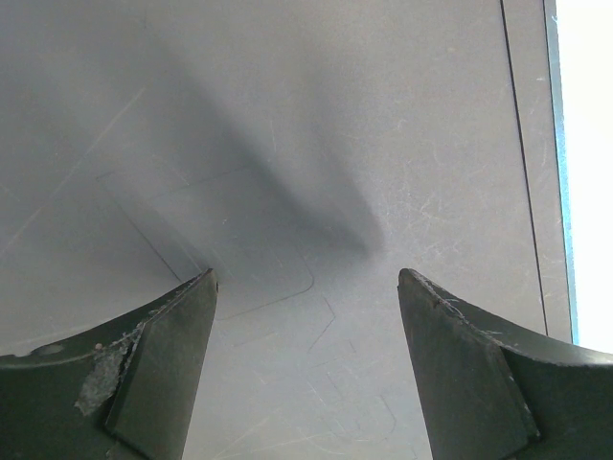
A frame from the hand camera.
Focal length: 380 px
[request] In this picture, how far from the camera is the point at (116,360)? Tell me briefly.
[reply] Its depth is about 74 millimetres.
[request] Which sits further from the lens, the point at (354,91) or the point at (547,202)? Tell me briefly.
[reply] The point at (547,202) lies farther out.
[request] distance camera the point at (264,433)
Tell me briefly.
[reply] About 202 millimetres.
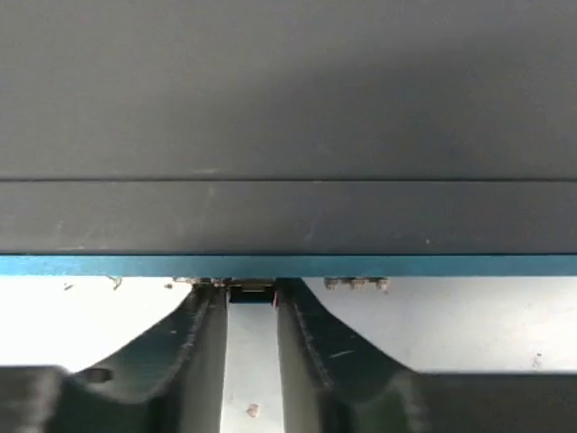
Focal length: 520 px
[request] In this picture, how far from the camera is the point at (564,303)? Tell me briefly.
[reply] Its depth is about 161 millimetres.
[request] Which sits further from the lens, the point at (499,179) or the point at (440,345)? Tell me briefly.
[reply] The point at (440,345) lies farther out.
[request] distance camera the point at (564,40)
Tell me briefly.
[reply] About 116 millimetres.
